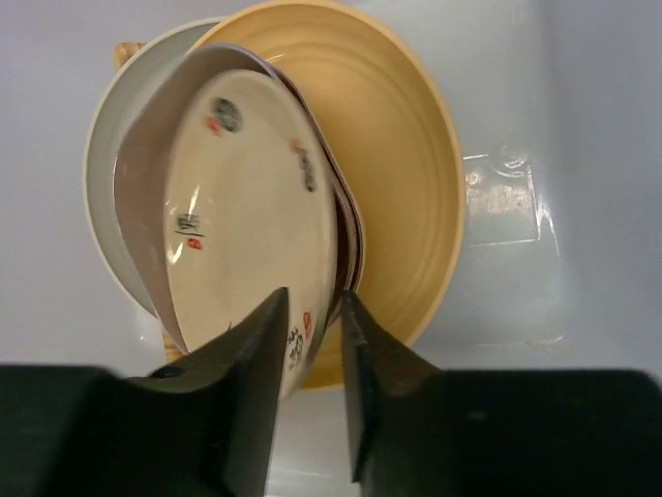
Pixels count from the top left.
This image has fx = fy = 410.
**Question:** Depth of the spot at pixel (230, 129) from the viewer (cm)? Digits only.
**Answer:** 20.3

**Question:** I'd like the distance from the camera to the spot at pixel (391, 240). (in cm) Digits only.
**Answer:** 19.3

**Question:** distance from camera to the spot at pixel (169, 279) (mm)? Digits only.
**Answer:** 238

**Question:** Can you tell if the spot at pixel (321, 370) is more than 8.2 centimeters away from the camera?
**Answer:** Yes

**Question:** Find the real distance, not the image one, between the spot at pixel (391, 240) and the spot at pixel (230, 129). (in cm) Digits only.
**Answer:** 9.8

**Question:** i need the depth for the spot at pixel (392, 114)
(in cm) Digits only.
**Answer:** 18.5

